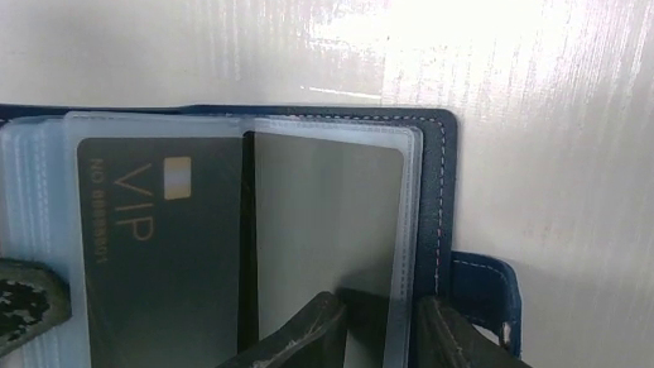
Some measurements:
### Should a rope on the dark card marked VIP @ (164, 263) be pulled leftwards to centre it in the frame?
no

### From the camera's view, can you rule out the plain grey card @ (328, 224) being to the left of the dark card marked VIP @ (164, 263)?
yes

